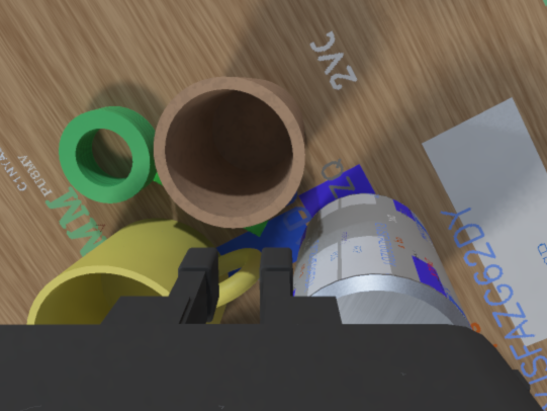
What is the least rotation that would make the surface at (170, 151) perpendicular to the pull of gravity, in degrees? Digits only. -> 86
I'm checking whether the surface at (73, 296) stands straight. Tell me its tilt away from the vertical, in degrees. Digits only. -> 2
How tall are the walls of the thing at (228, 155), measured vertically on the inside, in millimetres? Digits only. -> 63
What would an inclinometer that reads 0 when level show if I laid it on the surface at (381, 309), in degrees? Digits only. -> 0
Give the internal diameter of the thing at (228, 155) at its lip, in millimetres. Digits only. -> 55
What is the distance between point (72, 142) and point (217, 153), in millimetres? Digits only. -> 78
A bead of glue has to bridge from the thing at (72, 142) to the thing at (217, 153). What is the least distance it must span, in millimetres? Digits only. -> 26
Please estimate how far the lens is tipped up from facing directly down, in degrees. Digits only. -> 19
